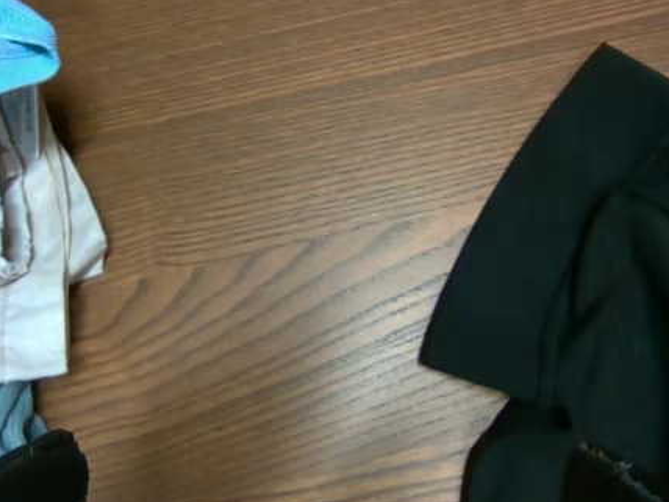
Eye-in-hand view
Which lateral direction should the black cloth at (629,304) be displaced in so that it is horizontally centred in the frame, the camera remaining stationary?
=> Left.
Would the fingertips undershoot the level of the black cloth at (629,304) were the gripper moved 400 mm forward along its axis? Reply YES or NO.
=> NO.
